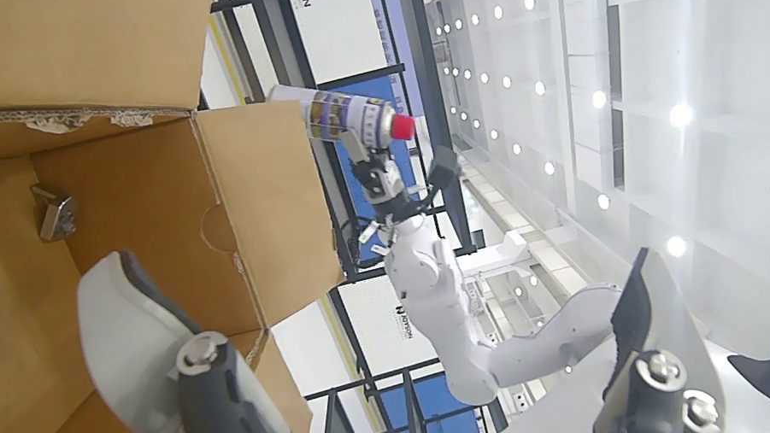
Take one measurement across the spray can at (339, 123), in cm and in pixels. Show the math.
Real size ≈ 7.2 cm
Opposite edges: (337, 140), (344, 93)
Apparent size = √((344 − 337)² + (140 − 93)²) = 48 px
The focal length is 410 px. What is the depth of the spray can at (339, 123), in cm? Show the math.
Distance = focal length × real size ÷ apparent size = 410 × 7.2 ÷ 48 = 61.5 cm
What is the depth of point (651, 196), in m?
5.94
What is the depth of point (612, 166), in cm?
661.1
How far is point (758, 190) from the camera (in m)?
4.55
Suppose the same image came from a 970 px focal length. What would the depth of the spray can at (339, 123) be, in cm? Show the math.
Distance = focal length × real size ÷ apparent size = 970 × 7.2 ÷ 48 = 145.5 cm
